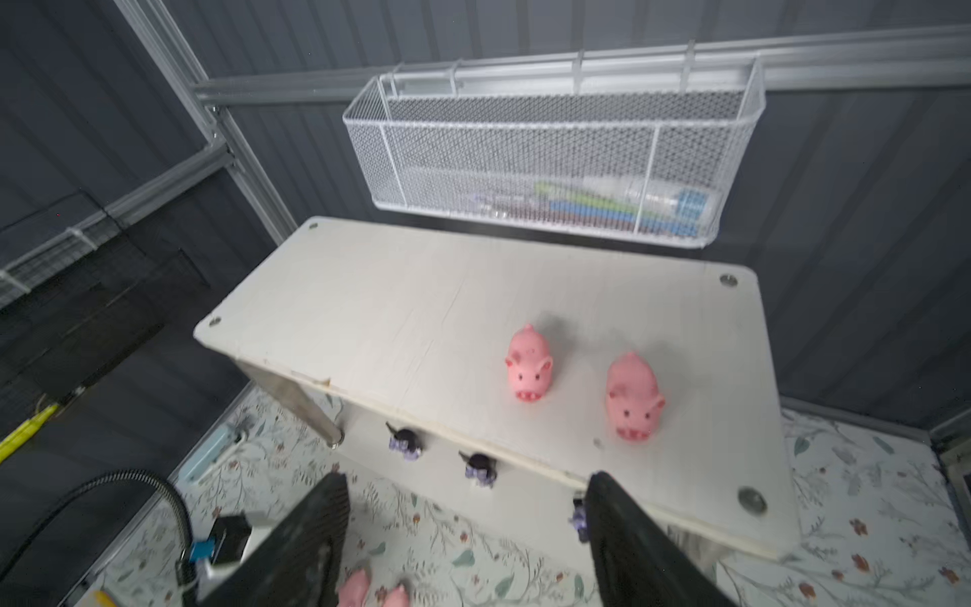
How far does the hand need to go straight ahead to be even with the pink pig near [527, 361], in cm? 12.4 cm
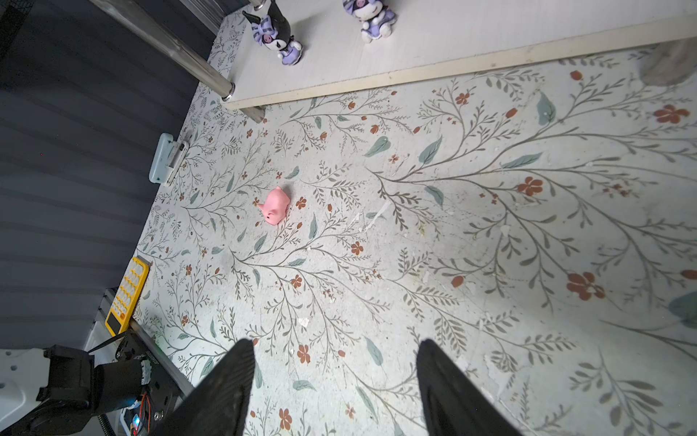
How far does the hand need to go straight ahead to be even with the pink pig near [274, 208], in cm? 23.0 cm
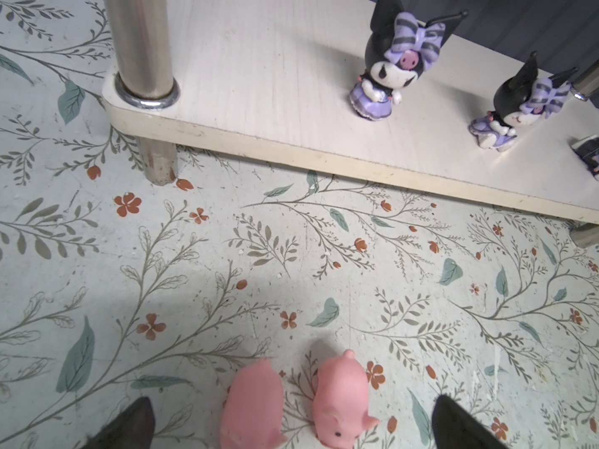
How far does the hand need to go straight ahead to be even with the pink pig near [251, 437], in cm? 2.2 cm
